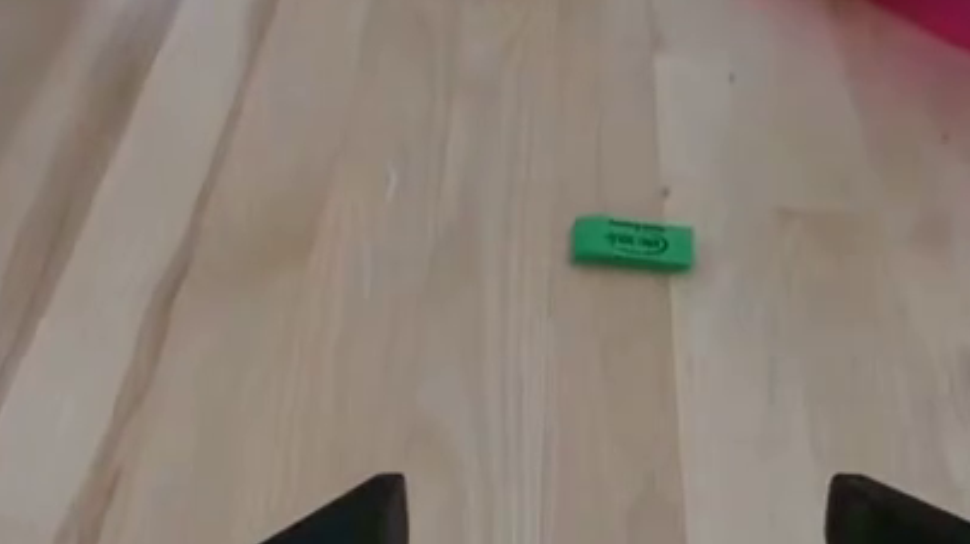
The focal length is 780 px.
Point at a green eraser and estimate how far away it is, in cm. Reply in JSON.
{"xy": [614, 241], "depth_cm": 30.6}
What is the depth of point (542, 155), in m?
0.338
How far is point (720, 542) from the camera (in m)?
0.251
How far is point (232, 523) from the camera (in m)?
0.248
